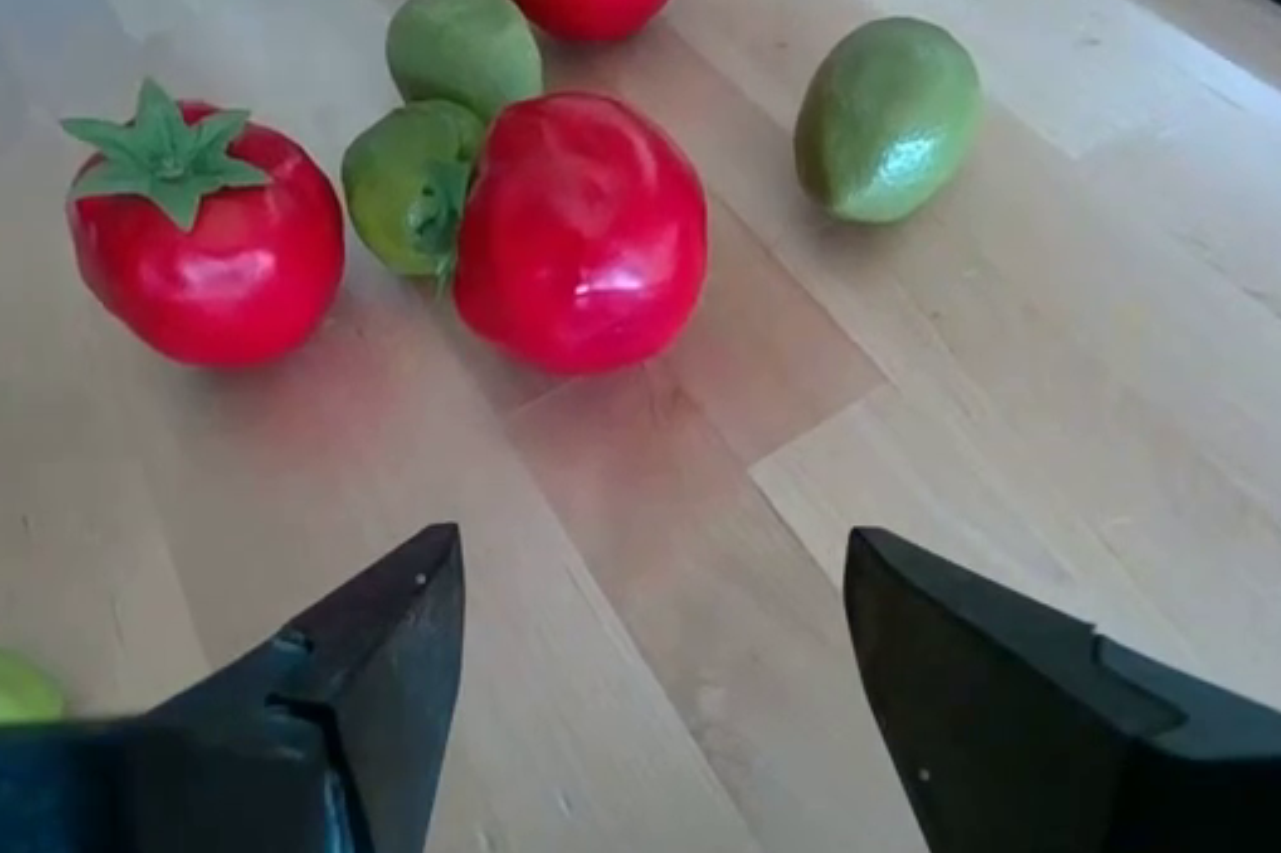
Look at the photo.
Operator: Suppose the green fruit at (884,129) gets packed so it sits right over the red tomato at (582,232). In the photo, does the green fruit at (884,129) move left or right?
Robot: left
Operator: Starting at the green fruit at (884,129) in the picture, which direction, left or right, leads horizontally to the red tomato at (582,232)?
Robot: left
